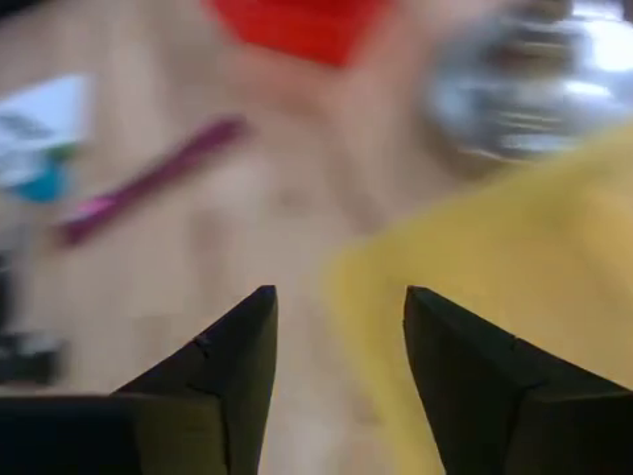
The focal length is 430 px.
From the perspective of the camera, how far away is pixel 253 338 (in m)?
0.075

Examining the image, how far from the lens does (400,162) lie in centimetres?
29.6

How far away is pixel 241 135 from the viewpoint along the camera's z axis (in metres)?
0.336

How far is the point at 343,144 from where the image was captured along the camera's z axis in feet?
1.024

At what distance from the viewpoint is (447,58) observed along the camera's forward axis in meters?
0.281

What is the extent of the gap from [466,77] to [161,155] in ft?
0.771

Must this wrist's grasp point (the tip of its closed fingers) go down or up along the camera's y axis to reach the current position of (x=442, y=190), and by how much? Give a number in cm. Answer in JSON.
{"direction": "up", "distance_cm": 4.9}

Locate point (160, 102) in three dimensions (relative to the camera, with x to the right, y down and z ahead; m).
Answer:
(-0.137, -0.118, 0.372)

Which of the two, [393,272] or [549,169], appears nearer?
[549,169]

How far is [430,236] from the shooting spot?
269 mm

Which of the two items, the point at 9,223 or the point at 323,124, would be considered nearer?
the point at 323,124

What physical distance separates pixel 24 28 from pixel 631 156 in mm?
581

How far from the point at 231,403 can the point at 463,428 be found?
0.138 ft

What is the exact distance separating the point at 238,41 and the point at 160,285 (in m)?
0.228

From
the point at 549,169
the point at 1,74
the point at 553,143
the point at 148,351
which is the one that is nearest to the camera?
the point at 549,169

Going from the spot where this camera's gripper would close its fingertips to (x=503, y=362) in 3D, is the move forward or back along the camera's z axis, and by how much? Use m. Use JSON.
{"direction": "back", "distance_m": 0.042}

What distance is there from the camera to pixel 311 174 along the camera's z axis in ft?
1.009

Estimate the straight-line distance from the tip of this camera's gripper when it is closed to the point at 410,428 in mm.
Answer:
152

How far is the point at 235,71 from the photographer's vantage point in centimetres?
36.7

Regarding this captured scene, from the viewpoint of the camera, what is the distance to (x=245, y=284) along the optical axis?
28.4 cm

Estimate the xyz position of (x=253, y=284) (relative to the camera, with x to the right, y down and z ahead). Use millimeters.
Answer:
(-42, 31, 283)

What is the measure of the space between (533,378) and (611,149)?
0.209 m

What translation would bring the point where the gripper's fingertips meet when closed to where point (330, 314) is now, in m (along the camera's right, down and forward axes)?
(0.000, 0.028, 0.155)

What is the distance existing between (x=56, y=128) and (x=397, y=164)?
11.58 inches

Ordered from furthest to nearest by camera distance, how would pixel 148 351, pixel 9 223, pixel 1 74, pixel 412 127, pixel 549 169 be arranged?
pixel 1 74, pixel 9 223, pixel 412 127, pixel 148 351, pixel 549 169

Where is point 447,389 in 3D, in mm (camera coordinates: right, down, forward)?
(25, 29, 81)

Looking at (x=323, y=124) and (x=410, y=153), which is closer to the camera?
(x=410, y=153)
